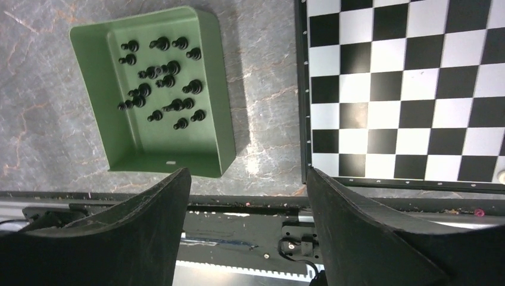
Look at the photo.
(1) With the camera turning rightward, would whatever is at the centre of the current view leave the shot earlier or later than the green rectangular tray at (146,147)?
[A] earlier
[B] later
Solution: B
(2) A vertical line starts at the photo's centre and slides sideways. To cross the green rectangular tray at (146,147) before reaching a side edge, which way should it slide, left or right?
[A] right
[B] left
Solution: B
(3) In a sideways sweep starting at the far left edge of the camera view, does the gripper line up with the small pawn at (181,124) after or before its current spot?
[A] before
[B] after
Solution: A
